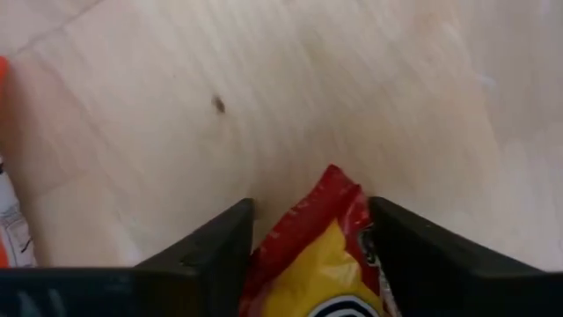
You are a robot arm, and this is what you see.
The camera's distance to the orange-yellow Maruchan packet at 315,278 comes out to 81 millimetres.
